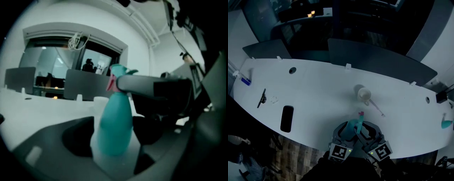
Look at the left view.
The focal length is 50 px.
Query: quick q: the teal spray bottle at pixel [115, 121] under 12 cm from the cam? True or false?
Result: true
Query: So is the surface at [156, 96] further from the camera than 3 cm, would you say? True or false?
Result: true
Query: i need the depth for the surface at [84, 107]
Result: 30.4 cm
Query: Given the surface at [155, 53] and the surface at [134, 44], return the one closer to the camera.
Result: the surface at [134, 44]
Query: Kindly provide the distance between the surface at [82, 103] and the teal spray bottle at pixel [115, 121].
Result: 36.7 cm
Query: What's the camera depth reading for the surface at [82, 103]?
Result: 35.2 cm
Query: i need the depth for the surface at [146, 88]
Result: 8.1 cm
